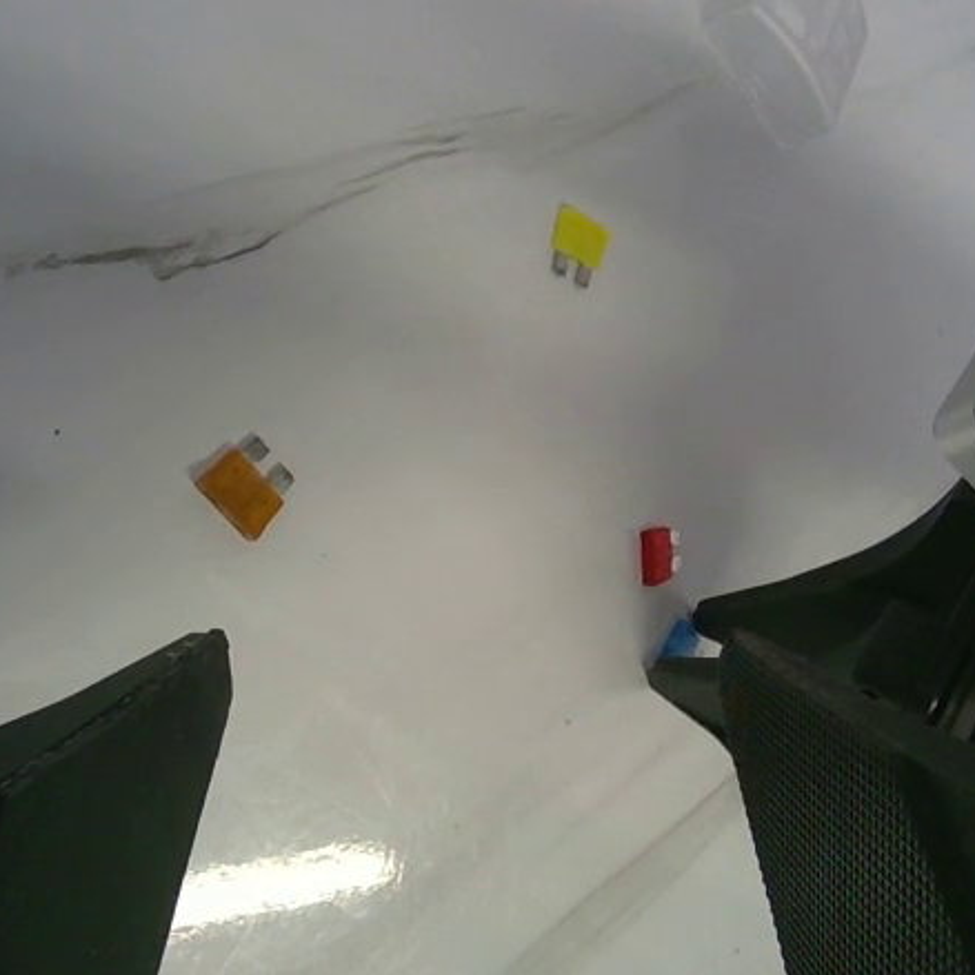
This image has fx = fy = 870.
| forward distance from the gripper tips along the tool axis to the yellow fuse at x=578, y=238 | 15.5 cm |
| the yellow fuse at x=578, y=238 side relative to gripper (left/right) | right |
